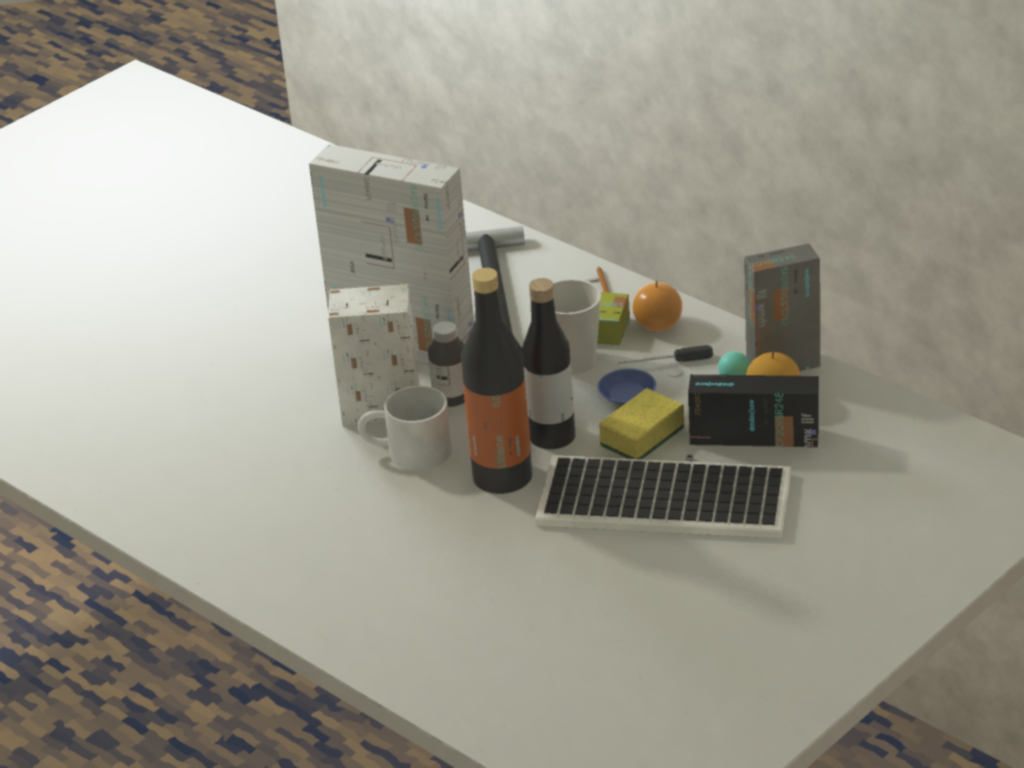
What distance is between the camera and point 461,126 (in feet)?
14.22

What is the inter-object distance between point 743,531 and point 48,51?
11.796ft

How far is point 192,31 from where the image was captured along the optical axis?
6.39 m

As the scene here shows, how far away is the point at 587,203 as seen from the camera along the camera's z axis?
4.20 meters

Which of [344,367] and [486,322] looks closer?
[486,322]

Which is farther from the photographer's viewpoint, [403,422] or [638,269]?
[638,269]

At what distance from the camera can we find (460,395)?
11.325 ft

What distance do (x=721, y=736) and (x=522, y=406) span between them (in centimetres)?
53.7

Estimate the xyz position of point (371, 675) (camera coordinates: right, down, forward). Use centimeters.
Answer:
(-16.1, 33.4, 303.4)

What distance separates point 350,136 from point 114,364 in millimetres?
1079

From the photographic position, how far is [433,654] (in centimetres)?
305.6

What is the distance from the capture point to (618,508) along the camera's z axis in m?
3.23

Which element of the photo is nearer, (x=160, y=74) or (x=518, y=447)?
(x=518, y=447)

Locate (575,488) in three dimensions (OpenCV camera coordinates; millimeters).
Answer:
(78, 129, 3268)

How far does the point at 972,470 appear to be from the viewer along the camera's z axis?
3.27 metres

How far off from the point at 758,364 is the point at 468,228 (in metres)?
0.61

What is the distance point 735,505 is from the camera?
10.556ft
